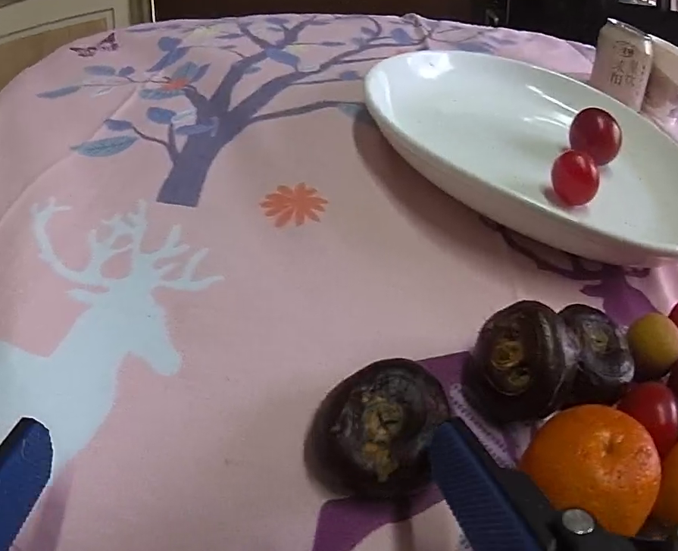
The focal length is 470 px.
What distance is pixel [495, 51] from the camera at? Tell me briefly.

47.0 cm.

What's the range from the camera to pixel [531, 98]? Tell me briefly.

Maybe 34.9 cm.

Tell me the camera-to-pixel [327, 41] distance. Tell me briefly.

The camera is 43.9 cm from pixel [327, 41].

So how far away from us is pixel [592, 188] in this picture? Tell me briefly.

Roughly 23.0 cm from the viewpoint.

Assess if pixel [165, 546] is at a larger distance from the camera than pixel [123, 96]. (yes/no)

No

